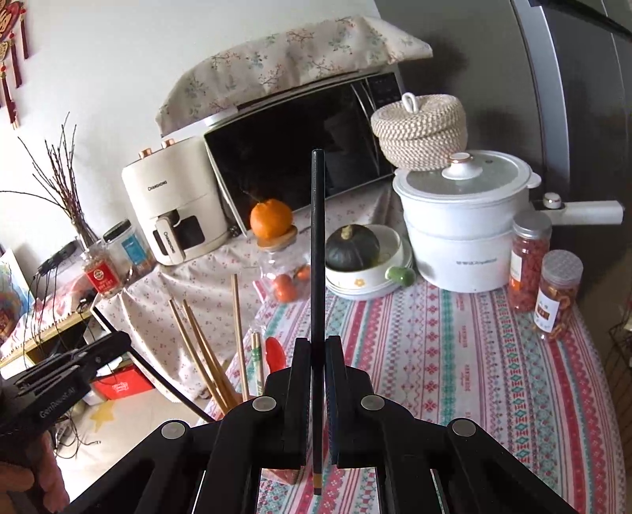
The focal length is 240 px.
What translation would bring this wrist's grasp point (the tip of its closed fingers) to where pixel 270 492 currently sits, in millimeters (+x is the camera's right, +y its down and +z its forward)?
(-59, 245, 146)

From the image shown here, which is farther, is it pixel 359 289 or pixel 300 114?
pixel 300 114

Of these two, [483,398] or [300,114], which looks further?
[300,114]

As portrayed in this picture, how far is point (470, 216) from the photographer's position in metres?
0.35

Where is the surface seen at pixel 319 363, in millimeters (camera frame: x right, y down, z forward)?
(1, 41, 117)

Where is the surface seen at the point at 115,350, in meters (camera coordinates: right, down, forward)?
(-0.162, 0.068, 0.184)

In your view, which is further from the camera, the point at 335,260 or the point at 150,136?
the point at 150,136

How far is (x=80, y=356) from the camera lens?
159mm

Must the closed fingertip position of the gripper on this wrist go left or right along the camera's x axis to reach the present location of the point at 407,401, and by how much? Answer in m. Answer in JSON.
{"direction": "right", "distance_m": 0.117}

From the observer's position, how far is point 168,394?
0.79 metres

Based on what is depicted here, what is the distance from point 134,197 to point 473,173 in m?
0.76

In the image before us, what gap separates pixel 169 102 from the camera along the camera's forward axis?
0.44m

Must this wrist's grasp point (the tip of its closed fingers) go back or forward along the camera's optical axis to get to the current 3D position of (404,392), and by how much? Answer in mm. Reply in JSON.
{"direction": "forward", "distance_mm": 219}

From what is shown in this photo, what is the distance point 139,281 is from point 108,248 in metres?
0.13

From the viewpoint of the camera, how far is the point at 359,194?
72.5cm

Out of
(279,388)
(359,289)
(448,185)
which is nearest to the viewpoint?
(279,388)

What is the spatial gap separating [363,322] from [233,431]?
17.07 inches

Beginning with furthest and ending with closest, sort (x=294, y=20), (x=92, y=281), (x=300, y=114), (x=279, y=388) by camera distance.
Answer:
(x=294, y=20)
(x=92, y=281)
(x=300, y=114)
(x=279, y=388)

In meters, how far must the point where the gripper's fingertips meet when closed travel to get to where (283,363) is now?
0.15

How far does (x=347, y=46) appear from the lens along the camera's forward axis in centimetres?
48.7

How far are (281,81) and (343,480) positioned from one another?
678 mm

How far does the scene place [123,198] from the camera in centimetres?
83.1

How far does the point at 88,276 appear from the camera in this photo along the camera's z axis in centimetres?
63.2

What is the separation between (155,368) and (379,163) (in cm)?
85.3

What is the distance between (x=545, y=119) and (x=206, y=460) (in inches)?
27.03

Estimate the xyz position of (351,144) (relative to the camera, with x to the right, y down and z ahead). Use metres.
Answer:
(0.080, -0.282, 0.629)

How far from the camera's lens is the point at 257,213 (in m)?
0.53
